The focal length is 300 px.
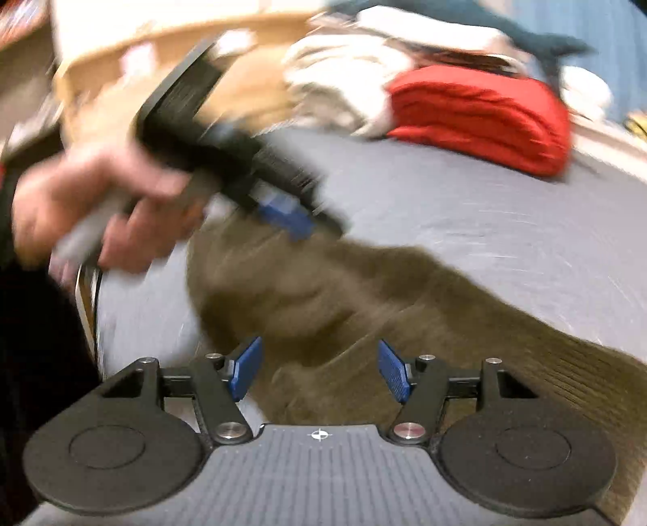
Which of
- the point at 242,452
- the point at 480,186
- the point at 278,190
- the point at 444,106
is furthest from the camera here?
the point at 444,106

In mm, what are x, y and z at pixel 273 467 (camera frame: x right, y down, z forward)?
(-9, 36, 47)

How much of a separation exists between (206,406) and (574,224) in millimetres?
634

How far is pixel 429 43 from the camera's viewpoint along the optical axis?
686mm

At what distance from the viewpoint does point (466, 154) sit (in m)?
0.74

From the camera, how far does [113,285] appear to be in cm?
44.7

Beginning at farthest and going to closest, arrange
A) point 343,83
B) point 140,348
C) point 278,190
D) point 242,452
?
point 343,83
point 140,348
point 278,190
point 242,452

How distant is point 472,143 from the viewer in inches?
27.56

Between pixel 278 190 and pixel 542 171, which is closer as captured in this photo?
pixel 278 190

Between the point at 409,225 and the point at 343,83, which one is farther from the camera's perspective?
the point at 343,83

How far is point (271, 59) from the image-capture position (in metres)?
1.09

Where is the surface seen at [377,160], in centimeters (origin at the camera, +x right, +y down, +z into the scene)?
(14.8, -28.7, 73.6)

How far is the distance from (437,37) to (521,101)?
1.166ft

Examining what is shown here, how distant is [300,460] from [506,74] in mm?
960

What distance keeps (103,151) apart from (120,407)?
169mm

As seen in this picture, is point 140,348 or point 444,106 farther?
point 444,106

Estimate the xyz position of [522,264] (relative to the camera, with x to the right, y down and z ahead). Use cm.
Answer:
(28.6, -0.9, 36.0)

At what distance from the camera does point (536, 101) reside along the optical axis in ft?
1.71

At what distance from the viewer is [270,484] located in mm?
42

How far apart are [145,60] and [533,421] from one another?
1.36 metres

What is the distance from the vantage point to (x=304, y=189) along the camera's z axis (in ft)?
0.63

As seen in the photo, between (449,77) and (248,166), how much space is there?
73.3cm

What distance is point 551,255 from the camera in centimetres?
36.3
